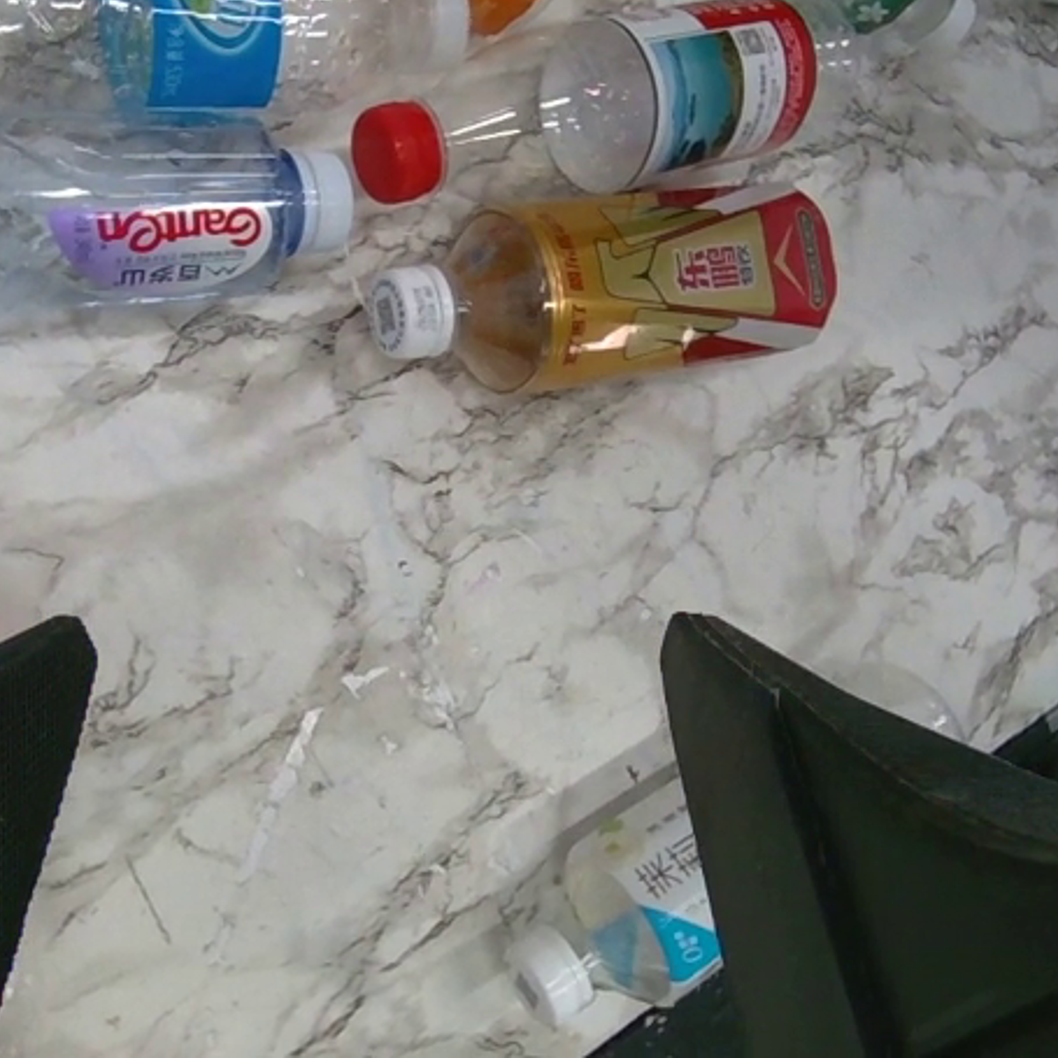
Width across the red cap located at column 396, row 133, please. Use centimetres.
My estimate is 3.1 centimetres.
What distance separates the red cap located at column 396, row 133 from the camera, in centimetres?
32.6 centimetres or so.
